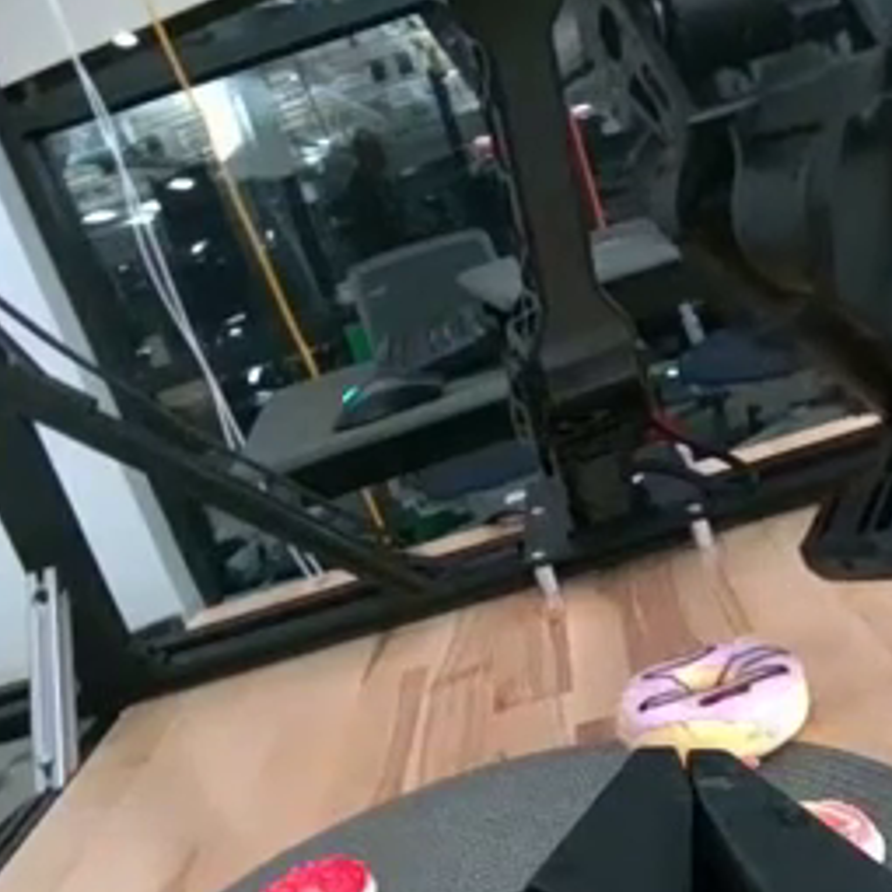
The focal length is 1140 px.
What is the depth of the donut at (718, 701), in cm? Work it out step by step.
Actual size ~ 8.0 cm
Opposite edges: (620, 699), (809, 699)
Size in pixels = 809 - 620 = 189 px
Depth = focal length * actual size / size in pixels = 1140 * 8.0 / 189 = 48.3 cm
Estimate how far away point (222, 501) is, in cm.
77.1
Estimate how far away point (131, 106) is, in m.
3.350
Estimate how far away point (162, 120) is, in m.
3.373
